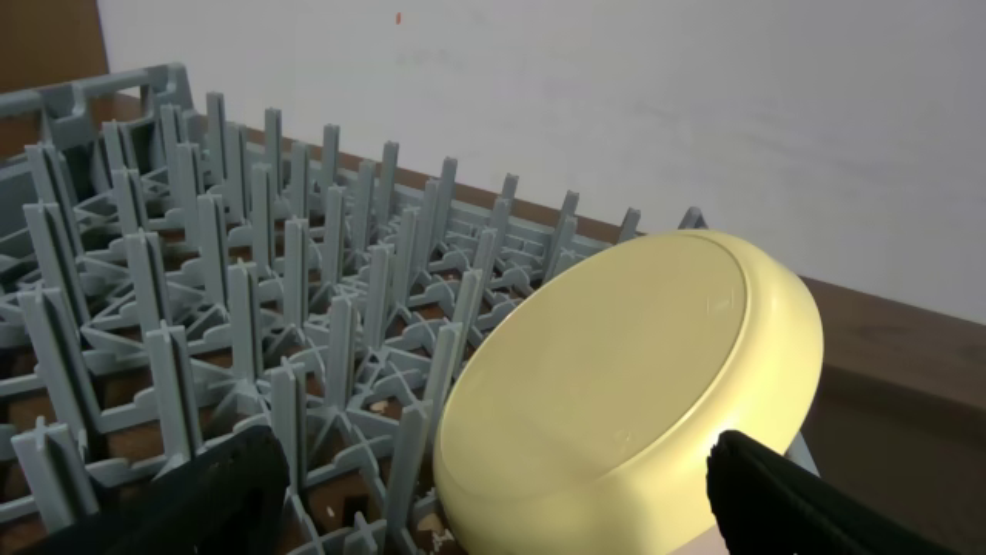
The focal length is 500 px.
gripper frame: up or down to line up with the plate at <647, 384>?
down
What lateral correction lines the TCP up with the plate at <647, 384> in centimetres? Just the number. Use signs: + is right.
5.3
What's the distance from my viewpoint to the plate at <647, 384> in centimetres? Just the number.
17.3
